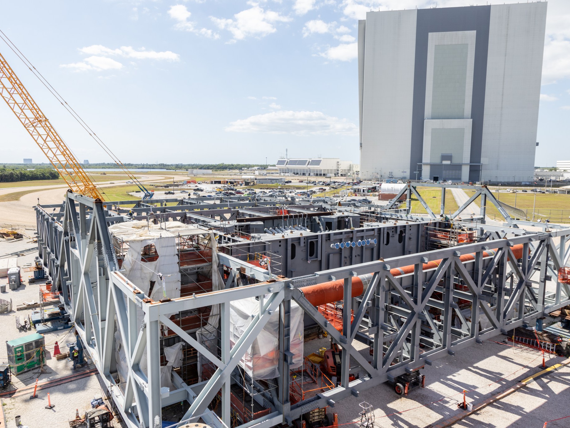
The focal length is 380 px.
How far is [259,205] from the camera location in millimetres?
41230

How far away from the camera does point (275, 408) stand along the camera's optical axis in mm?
13721

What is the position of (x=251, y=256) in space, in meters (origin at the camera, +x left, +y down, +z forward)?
(1.98, 2.51, 22.42)

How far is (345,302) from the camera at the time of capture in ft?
47.9

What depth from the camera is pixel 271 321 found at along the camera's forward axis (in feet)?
43.7

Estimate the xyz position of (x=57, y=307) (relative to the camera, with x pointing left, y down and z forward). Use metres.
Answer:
(17.74, 7.28, 29.51)

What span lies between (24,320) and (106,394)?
1350 cm

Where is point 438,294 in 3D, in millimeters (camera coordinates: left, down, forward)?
(-10610, 5568, 26459)

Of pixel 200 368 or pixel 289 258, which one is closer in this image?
pixel 200 368

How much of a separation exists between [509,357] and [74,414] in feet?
77.4

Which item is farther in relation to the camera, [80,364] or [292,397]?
[80,364]

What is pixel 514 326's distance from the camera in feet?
72.2

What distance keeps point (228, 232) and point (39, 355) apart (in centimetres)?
1266

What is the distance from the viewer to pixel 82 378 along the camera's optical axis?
20.4 m

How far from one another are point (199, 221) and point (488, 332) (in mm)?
20106

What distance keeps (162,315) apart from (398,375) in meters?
11.1

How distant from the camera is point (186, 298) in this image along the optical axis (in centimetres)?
1096

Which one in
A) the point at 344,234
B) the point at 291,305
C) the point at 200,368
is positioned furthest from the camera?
the point at 344,234

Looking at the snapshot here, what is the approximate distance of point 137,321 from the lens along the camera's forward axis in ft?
43.6

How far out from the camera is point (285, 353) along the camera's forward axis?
13.2m

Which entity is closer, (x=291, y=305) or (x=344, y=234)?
(x=291, y=305)

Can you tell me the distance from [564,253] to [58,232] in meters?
37.1

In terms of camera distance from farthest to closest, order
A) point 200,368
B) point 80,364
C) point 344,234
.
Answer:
1. point 344,234
2. point 80,364
3. point 200,368
